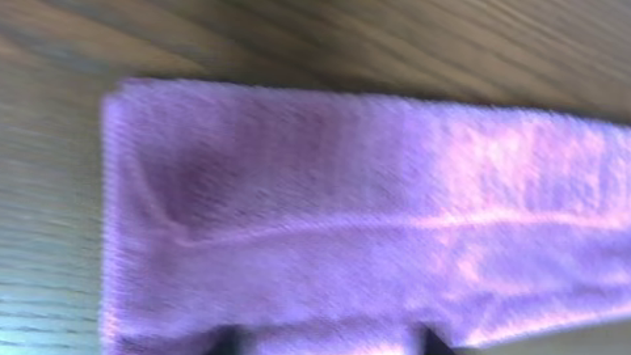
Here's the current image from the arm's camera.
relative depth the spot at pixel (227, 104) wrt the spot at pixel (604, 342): -9.0 centimeters
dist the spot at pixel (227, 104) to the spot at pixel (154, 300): 7.9 centimeters
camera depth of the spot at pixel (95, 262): 15.1 centimeters
